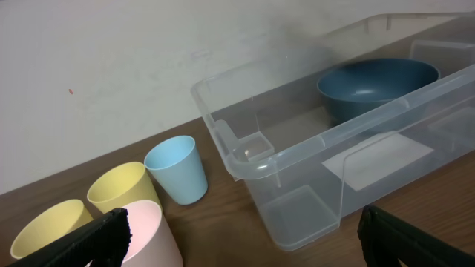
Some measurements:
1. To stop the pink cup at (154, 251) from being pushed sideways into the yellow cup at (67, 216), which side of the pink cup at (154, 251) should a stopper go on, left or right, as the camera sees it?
Left.
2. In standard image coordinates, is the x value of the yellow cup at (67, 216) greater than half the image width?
No.
